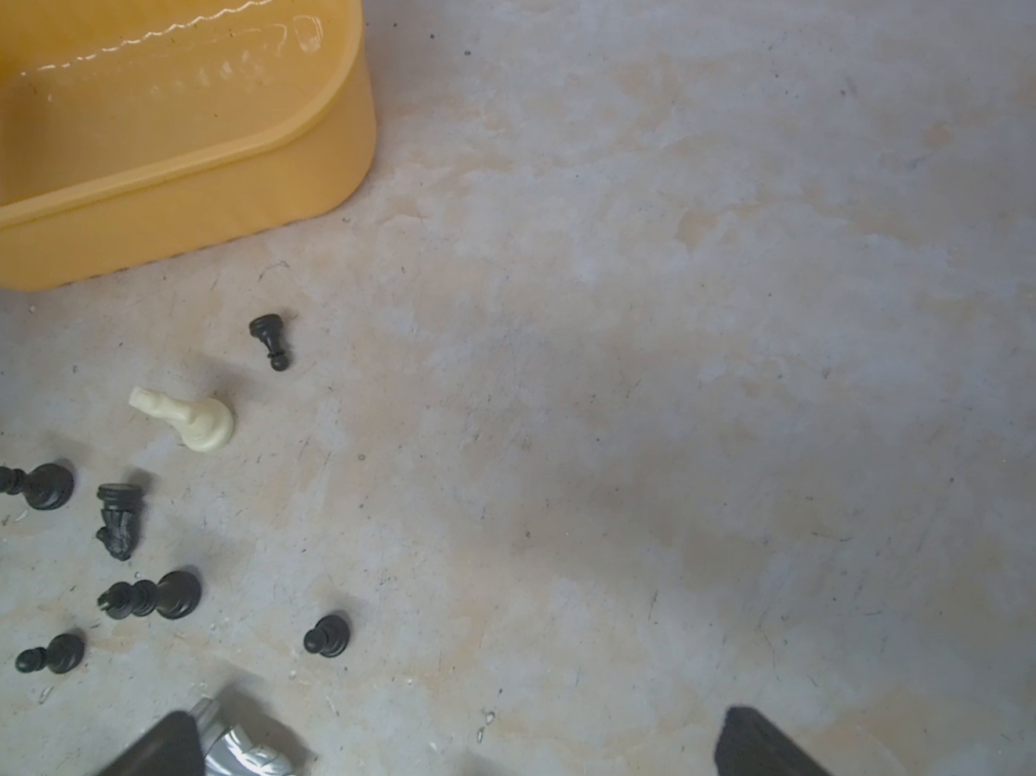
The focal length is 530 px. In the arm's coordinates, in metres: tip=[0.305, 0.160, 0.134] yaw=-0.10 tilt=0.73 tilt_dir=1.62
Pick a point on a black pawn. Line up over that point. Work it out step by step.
Black pawn: pixel (327, 640)
Where the gripper would land: (506, 625)
Offset right in the picture ~ -0.070 m
Offset up in the picture ~ -0.005 m
Picture right, in the arm's axes = (cos(yaw), sin(yaw)) = (cos(-0.10), sin(-0.10)) = (0.995, -0.100)
Picture up, in the arm's axes = (-sin(yaw), cos(yaw)) = (0.100, 0.995)
Move = offset right * picture right + offset up * picture up = -0.070 * (0.995, -0.100) + (-0.005) * (0.100, 0.995) = (-0.070, 0.002) m
Target = tip + move = (0.305, 0.160) + (-0.070, 0.002) = (0.235, 0.162) m
Length of the move = sqrt((-0.070)**2 + 0.002**2) = 0.070 m
Lined up already (within 0.02 m)? 0.070 >= 0.02, so no
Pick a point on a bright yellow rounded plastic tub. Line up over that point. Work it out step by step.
Bright yellow rounded plastic tub: pixel (102, 88)
Where the gripper would land: (506, 625)
Offset right in the picture ~ -0.225 m
Offset up in the picture ~ 0.265 m
Picture right, in the arm's axes = (cos(yaw), sin(yaw)) = (cos(-0.10), sin(-0.10)) = (0.995, -0.100)
Picture up, in the arm's axes = (-sin(yaw), cos(yaw)) = (0.100, 0.995)
Move = offset right * picture right + offset up * picture up = -0.225 * (0.995, -0.100) + 0.265 * (0.100, 0.995) = (-0.197, 0.286) m
Target = tip + move = (0.305, 0.160) + (-0.197, 0.286) = (0.108, 0.446) m
Length of the move = sqrt((-0.197)**2 + 0.286**2) = 0.347 m
Lined up already (within 0.02 m)? 0.347 >= 0.02, so no
